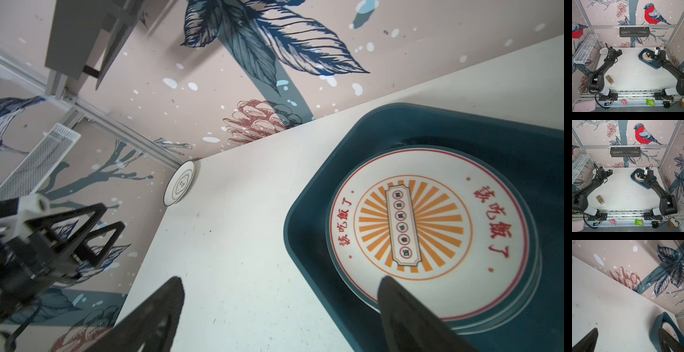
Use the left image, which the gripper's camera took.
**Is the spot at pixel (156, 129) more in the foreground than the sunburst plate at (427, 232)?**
no

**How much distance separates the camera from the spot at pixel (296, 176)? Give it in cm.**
42 cm

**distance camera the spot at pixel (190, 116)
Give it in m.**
0.60 m

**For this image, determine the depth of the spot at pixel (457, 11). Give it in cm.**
28 cm

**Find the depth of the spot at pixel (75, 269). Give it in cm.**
30 cm

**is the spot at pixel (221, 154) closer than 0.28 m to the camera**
no

